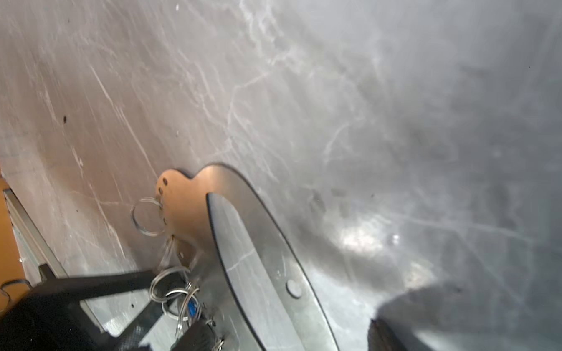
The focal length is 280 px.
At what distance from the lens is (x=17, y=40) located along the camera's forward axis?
27.6cm

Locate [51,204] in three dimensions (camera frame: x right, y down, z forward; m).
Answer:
(-0.273, 0.032, 0.341)

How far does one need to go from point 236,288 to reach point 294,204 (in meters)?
0.062

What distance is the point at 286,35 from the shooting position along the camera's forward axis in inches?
3.58

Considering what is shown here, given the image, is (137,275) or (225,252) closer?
(225,252)

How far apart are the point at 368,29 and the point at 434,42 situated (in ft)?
0.057

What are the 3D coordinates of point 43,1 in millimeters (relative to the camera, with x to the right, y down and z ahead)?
(-176, -121, 212)

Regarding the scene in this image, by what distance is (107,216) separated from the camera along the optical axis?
0.763ft

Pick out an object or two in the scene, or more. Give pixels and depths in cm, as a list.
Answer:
- blue tag [193, 306]: 17.0 cm
- plate [317, 331]: 11.3 cm

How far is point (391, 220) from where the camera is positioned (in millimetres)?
83

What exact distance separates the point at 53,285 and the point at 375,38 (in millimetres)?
197

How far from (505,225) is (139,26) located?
0.546 ft

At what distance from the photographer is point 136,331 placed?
0.548ft

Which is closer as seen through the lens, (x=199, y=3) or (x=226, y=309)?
(x=199, y=3)

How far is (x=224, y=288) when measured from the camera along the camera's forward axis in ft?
0.486

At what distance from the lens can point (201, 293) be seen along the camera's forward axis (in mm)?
165

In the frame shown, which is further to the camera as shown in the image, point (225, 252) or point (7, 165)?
point (7, 165)

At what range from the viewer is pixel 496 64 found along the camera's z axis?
6.0 cm
